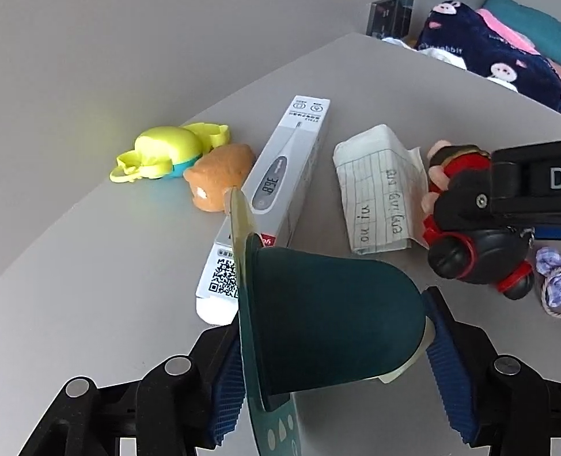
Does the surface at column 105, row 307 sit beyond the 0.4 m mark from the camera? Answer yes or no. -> No
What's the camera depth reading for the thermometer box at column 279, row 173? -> The thermometer box at column 279, row 173 sits about 0.191 m away.
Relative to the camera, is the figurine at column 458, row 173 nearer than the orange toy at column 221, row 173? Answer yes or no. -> Yes
